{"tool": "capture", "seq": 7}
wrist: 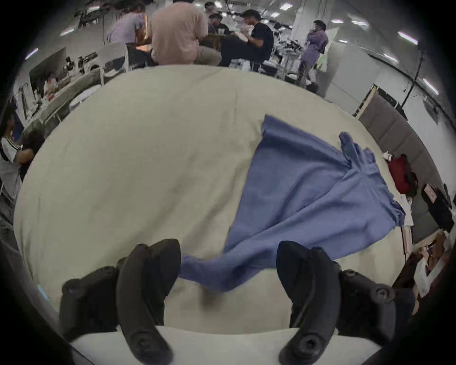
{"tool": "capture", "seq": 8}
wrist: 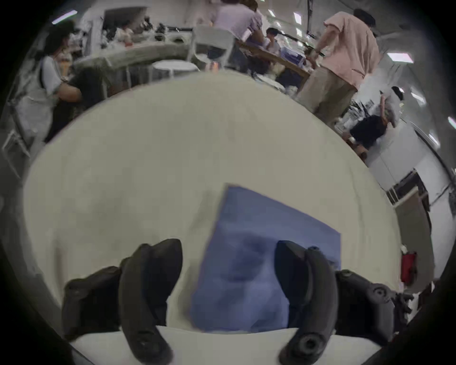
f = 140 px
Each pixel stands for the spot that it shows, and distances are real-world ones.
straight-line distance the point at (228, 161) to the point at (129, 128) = 22 centimetres.
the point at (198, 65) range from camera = 101 centimetres.
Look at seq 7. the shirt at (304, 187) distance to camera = 20 centimetres.
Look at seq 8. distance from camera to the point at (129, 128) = 21 centimetres.
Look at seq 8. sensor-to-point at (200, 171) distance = 20 centimetres.
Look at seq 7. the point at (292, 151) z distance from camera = 24 centimetres.
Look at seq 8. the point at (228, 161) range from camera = 23 centimetres.
